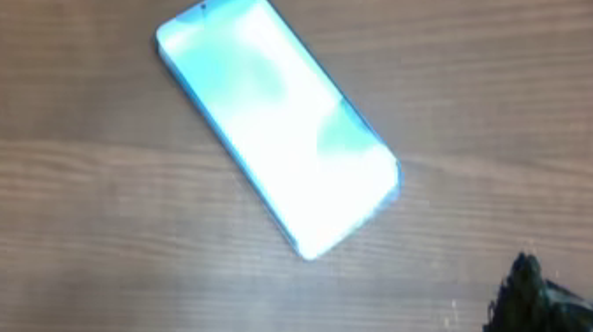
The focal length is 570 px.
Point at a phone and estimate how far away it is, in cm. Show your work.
Pixel: (278, 118)
Edge pixels: (205, 1), (360, 225)
Size in pixels = sqrt((360 - 205)^2 + (225 - 1)^2) = 272 px
Real size: about 16.1 cm
Distance from the camera = focal length * real size / size in pixels = 570 * 16.1 / 272 = 33.7 cm
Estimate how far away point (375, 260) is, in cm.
31.8
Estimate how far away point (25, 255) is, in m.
0.304
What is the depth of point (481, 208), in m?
0.332
